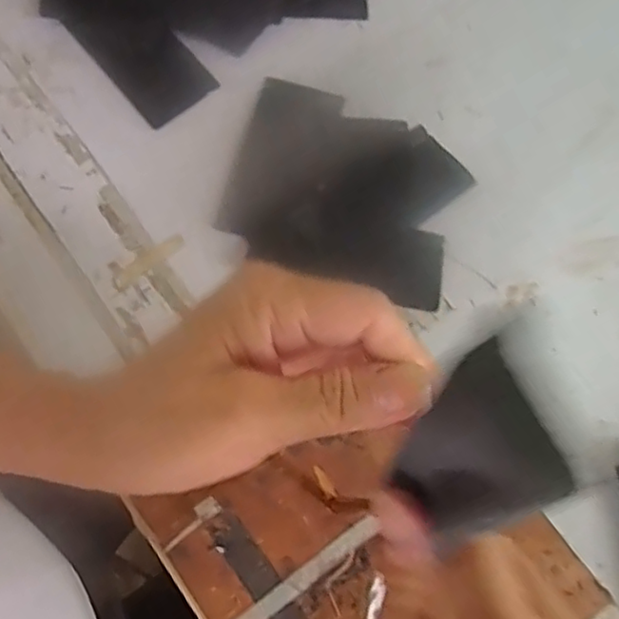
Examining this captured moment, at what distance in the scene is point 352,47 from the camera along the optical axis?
17.42 inches

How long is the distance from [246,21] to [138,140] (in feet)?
0.359

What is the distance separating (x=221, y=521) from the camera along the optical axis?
344mm

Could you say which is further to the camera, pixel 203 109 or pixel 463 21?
pixel 463 21

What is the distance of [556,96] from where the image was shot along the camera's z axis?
0.453 m

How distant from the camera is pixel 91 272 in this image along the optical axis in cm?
38.3

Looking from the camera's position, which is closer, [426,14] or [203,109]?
[203,109]

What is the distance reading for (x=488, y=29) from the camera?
1.522 feet

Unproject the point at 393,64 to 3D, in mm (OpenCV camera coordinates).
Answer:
(56, -168, 444)

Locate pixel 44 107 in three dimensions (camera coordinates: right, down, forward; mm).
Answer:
(-175, -132, 400)

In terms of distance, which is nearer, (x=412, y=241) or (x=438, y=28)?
(x=412, y=241)

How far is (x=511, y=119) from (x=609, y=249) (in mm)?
105

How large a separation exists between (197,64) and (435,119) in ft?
0.536

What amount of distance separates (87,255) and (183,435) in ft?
0.779

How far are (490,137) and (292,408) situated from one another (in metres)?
0.314

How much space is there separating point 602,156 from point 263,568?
334 mm

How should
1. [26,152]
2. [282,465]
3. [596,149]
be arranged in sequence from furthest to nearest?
[596,149] > [26,152] > [282,465]

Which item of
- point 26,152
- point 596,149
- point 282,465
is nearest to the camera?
point 282,465

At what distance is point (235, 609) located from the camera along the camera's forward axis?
0.336 m

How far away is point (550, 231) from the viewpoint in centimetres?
42.1

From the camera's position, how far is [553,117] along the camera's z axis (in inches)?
17.55

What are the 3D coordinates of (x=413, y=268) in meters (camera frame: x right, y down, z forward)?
(0.061, -0.025, 0.395)

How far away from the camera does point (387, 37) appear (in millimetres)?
449
